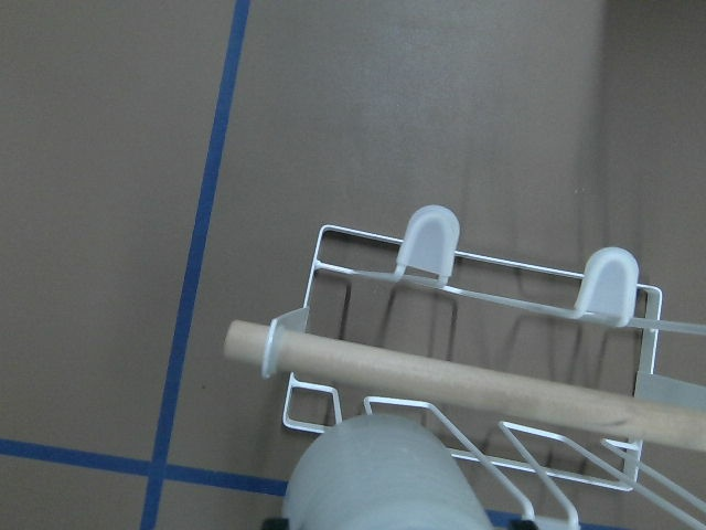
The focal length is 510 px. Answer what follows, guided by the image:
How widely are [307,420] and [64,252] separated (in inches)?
7.75

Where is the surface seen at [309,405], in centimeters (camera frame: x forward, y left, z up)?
(33.4, 2.9, -9.3)

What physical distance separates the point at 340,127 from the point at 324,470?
0.244m

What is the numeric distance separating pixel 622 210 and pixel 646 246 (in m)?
0.030

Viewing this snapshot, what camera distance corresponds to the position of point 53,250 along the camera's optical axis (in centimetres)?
34.1

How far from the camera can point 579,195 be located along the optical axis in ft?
1.150

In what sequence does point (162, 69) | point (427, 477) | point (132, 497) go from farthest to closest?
point (162, 69) → point (132, 497) → point (427, 477)

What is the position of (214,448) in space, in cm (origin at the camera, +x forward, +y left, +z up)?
(33.3, 9.1, -12.1)

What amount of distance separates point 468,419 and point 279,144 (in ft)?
0.734

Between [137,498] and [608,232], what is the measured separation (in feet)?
1.179

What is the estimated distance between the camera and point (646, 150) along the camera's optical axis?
13.93 inches

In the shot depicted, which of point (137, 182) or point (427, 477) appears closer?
point (427, 477)

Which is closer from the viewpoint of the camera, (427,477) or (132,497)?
(427,477)

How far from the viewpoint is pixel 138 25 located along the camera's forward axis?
0.354 metres

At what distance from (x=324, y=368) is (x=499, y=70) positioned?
0.906 ft

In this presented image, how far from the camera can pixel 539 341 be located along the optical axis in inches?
13.44

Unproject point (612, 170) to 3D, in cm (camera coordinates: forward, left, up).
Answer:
(35.2, -17.9, 6.4)

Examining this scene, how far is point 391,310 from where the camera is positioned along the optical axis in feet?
1.117

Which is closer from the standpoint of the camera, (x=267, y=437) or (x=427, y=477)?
(x=427, y=477)

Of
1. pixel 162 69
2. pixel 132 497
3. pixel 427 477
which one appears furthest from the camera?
pixel 162 69

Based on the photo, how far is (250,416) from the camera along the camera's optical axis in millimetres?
335

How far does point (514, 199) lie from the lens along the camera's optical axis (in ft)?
1.146

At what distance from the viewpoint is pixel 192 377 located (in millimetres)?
336
